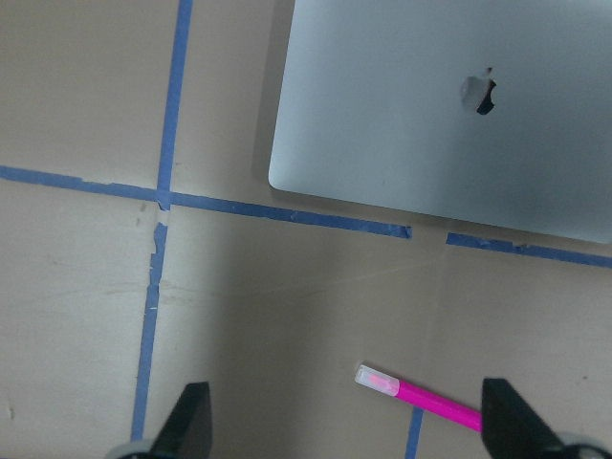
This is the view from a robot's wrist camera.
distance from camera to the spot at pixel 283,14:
348 mm
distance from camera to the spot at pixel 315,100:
350 mm
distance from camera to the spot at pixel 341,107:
353 mm
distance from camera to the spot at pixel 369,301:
382 mm
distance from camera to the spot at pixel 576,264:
393 mm
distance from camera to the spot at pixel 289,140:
351 mm
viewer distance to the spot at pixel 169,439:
112 mm
